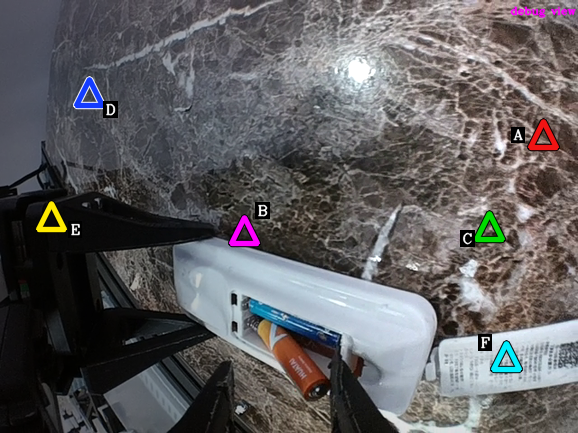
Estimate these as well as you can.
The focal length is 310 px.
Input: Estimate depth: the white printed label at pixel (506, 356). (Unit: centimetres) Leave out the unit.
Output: 7.5
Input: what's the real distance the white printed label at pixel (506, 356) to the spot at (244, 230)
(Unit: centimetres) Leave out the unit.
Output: 12.0
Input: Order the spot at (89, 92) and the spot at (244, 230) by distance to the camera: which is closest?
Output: spot at (244, 230)
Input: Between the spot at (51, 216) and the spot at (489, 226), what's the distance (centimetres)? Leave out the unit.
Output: 15.5
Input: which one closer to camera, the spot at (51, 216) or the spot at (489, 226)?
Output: spot at (489, 226)
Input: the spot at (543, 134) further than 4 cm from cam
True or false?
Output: True
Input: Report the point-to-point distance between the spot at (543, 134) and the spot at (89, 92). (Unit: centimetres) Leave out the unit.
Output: 35.1
